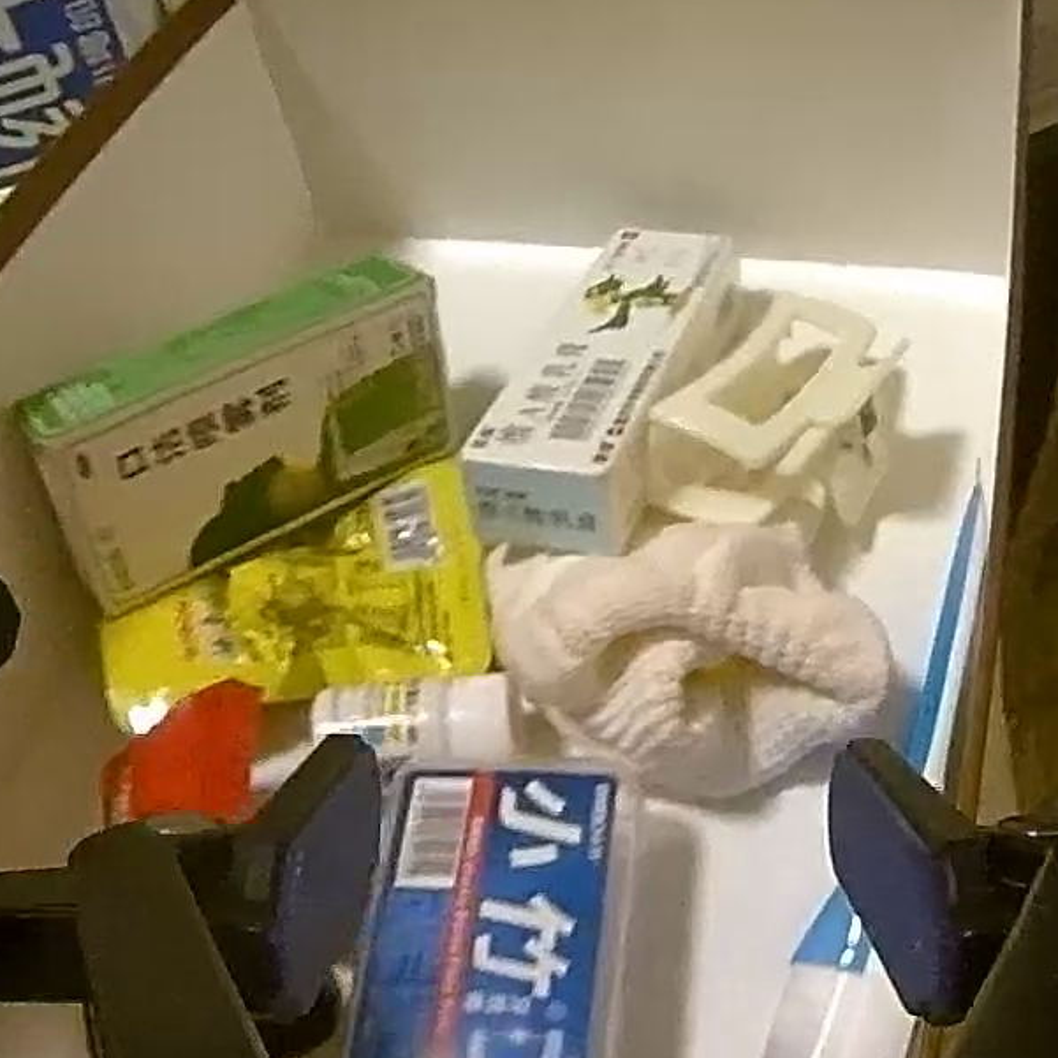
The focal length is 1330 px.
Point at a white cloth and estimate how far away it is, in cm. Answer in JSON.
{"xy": [699, 659], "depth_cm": 28.3}
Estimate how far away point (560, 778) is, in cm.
27.8
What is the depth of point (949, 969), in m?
0.094
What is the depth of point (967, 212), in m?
0.391
